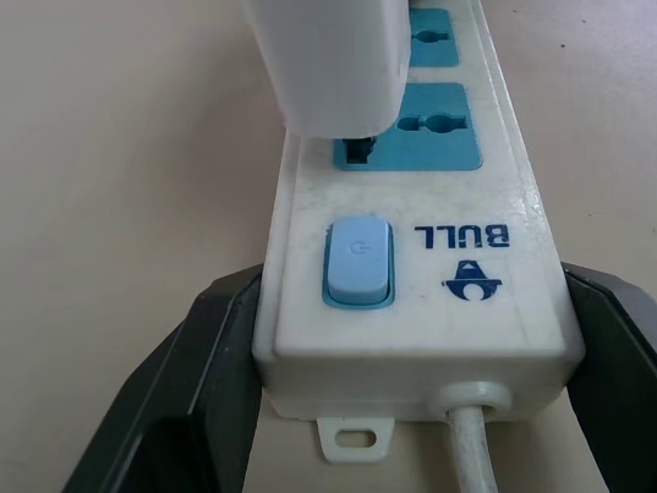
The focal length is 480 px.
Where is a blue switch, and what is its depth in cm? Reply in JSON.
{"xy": [356, 262], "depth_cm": 8.6}
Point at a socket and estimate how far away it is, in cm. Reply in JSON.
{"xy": [427, 131], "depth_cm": 11.4}
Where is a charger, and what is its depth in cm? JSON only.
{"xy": [330, 31], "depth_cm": 7.4}
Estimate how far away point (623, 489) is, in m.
0.072
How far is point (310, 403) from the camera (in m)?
0.092
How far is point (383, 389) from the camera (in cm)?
8.7
